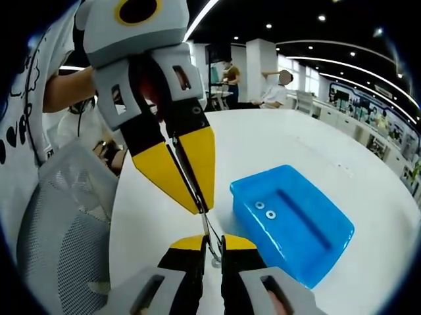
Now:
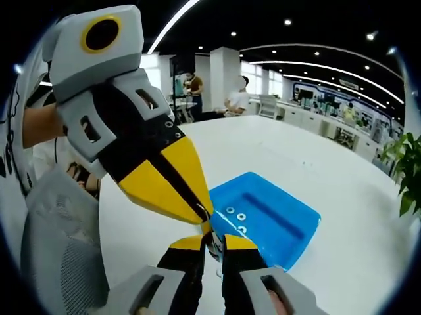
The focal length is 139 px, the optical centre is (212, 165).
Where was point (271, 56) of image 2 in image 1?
[307, 52]
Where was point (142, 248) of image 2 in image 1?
[154, 234]
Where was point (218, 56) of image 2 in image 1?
[255, 48]
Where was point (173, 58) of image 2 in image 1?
[208, 46]
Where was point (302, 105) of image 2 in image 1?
[338, 107]
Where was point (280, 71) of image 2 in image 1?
[317, 68]
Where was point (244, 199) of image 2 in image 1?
[276, 196]
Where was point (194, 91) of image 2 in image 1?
[230, 81]
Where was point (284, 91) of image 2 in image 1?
[320, 90]
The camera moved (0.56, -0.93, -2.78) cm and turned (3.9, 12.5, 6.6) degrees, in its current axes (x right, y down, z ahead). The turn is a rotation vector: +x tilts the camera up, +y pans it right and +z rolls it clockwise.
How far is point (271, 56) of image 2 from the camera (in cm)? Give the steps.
In image 1: (307, 52)
Lens distortion: too large to triangulate
Depth by eye ≈ 302.8 cm
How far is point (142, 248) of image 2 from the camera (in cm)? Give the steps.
In image 1: (154, 234)
Lens distortion: too large to triangulate
Depth by eye ≈ 17.6 cm
